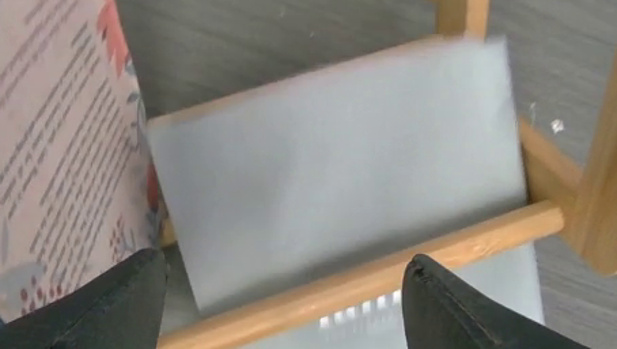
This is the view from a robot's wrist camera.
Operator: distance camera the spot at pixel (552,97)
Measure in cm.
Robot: Its depth is about 36.5 centimeters.
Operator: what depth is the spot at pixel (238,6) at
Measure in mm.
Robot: Its depth is about 341 millimeters.
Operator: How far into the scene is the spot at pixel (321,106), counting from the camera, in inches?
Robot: The spot at pixel (321,106) sits about 10.1 inches away.
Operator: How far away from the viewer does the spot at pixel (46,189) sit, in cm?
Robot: Looks like 17.4 centimeters.
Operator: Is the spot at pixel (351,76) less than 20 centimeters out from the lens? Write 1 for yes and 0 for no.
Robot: 0
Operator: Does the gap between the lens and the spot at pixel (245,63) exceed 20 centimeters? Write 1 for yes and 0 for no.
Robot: 1
